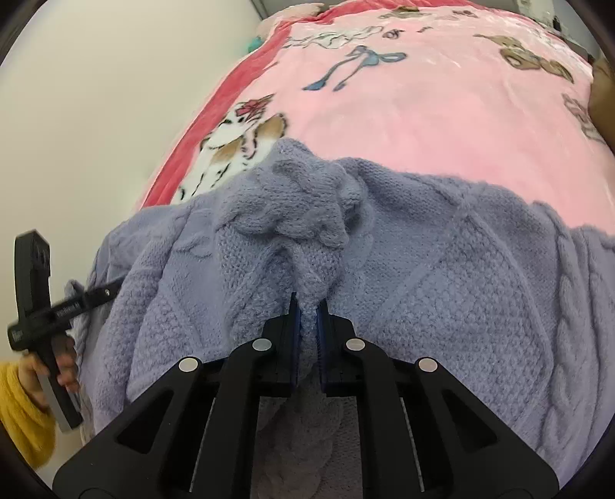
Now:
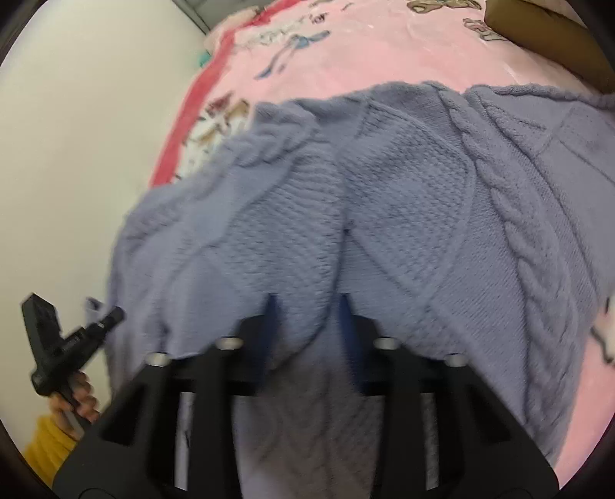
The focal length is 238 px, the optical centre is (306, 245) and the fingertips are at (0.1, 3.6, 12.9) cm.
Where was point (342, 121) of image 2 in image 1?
[420, 227]
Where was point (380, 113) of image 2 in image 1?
[478, 237]
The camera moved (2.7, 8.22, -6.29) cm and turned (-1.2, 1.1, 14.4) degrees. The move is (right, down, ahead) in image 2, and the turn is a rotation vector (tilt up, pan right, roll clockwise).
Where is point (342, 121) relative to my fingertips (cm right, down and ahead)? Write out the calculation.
Match in image 1: (420, 227)
Lens distortion: too large to triangulate
Estimated depth ~ 18.8 cm
Right of the camera ~ 3.2 cm
Down from the camera ~ -11.0 cm
Offset = (right, down, depth) - fingertips = (3.2, -11.0, 18.8) - (0.1, 3.6, 12.9) = (3.1, -14.6, 5.9) cm
Between the fingers? no
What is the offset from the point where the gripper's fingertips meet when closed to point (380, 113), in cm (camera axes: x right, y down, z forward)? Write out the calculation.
Match in image 1: (478, 237)
Lens distortion: too large to triangulate
Estimated depth ~ 17.0 cm
Right of the camera ~ 6.2 cm
Down from the camera ~ -11.1 cm
Offset = (right, down, depth) - fingertips = (6.2, -11.1, 17.0) - (0.1, 3.6, 12.9) = (6.1, -14.7, 4.1) cm
Between the fingers? no
